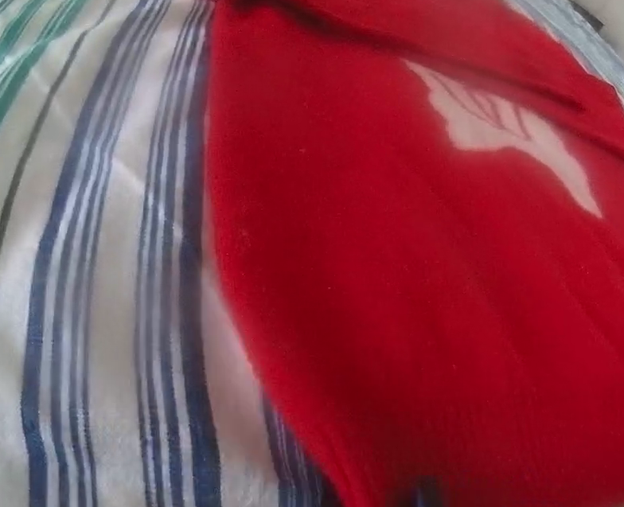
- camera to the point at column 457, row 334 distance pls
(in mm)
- Its depth is about 137 millimeters.
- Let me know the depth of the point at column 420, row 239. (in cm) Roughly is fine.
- Maybe 16 centimeters.
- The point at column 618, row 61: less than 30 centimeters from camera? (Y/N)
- N
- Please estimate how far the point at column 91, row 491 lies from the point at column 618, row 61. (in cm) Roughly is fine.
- approx 92 centimeters
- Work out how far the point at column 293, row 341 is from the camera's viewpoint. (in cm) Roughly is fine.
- The point at column 293, row 341 sits about 12 centimeters away.
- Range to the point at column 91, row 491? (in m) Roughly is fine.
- I'd say 0.08 meters.
